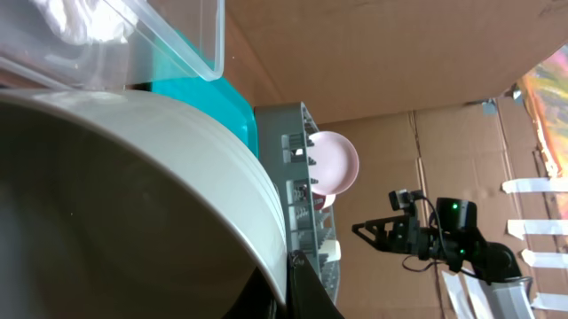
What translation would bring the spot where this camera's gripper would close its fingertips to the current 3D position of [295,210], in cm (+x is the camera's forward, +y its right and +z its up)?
(48.9, 2.2, -6.7)

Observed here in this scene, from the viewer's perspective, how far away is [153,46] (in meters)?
0.163

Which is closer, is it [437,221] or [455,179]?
[437,221]

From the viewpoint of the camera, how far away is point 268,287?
0.066m

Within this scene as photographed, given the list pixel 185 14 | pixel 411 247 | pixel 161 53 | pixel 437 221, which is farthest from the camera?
pixel 437 221

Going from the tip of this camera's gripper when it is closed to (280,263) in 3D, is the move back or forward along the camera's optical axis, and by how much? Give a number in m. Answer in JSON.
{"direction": "back", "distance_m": 0.021}

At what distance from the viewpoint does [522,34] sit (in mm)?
698

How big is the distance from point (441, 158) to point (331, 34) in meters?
0.749

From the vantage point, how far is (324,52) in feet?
2.313

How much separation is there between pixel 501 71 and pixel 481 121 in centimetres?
27.6

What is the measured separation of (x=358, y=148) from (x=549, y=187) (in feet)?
2.238

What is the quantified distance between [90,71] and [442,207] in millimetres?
606

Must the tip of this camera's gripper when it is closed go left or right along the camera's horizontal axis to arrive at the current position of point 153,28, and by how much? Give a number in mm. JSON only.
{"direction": "left", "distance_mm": 65}

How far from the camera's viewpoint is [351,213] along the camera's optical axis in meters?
1.155

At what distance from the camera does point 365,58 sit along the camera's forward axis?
29.26 inches

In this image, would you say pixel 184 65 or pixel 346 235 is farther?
pixel 346 235

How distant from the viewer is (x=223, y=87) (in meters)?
0.438

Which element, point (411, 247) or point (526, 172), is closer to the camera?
point (411, 247)

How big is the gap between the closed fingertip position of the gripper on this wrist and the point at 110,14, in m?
0.191

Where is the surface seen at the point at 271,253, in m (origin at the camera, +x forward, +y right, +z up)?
(0.071, -0.003, -0.023)

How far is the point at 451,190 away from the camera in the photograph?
1092 mm

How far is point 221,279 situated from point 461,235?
56.7 centimetres

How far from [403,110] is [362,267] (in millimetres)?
637

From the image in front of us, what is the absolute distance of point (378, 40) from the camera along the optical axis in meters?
0.676

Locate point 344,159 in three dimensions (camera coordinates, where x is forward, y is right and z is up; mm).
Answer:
(851, 176, 2)

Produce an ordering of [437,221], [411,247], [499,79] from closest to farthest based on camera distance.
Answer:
[411,247] < [437,221] < [499,79]

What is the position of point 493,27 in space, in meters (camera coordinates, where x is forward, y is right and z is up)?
(0.664, 0.485, 0.310)
